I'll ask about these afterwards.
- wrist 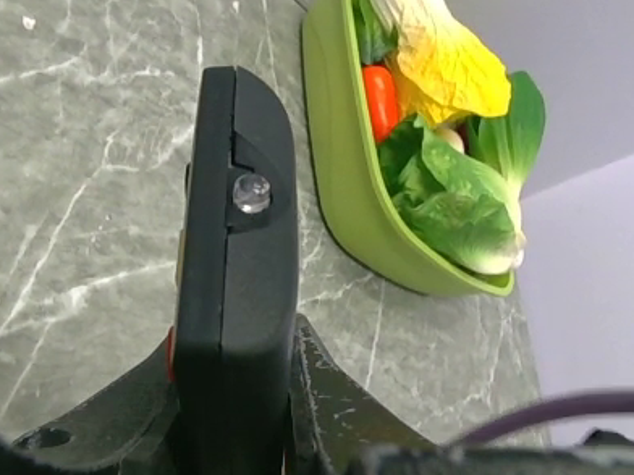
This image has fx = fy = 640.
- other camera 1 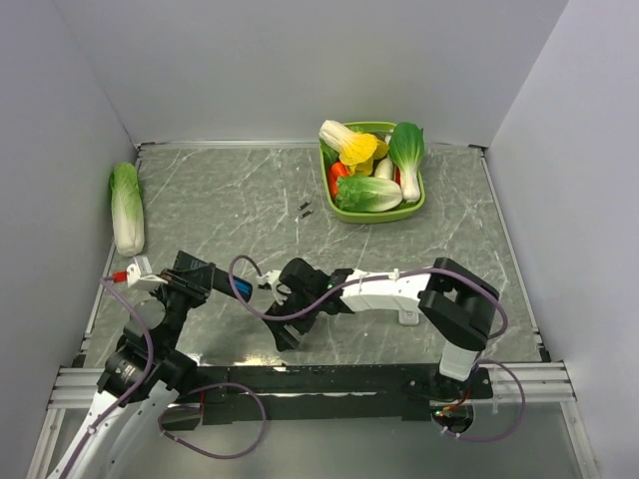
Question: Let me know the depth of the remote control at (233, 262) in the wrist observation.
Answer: 0.072 m

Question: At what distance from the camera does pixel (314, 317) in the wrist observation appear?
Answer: 0.522 m

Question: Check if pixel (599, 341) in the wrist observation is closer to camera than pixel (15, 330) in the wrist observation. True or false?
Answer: False

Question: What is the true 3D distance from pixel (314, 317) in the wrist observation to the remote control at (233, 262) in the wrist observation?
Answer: 0.454 m

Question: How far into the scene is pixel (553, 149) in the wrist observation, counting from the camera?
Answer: 0.978 m

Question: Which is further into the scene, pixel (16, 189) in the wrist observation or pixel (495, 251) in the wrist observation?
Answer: Pixel (495, 251) in the wrist observation

